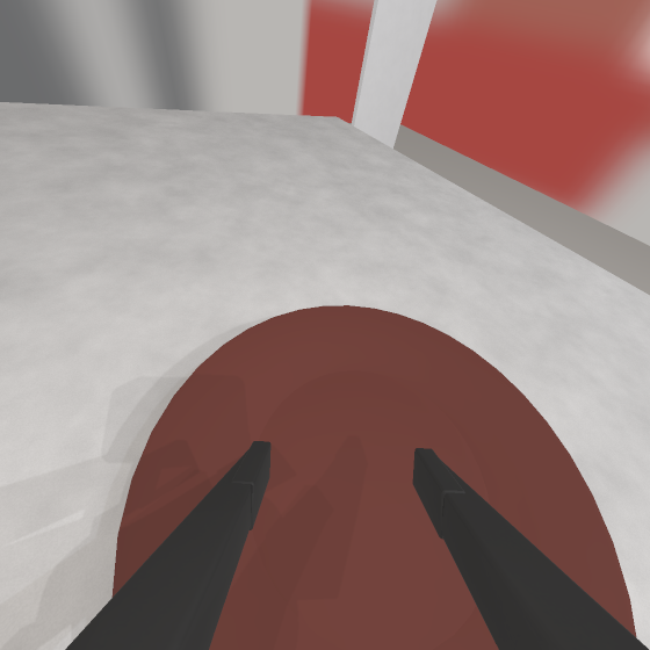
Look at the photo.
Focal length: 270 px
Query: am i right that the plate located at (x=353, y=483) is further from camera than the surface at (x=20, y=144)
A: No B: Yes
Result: A
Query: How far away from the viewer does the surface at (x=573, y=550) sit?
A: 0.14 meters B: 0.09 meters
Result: A
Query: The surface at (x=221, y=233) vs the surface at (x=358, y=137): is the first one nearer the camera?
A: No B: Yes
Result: B
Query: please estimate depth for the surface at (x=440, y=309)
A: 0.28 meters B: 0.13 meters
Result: A
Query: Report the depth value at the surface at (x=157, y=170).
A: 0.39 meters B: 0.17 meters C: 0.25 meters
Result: A
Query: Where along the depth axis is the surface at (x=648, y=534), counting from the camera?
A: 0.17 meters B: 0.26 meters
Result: A
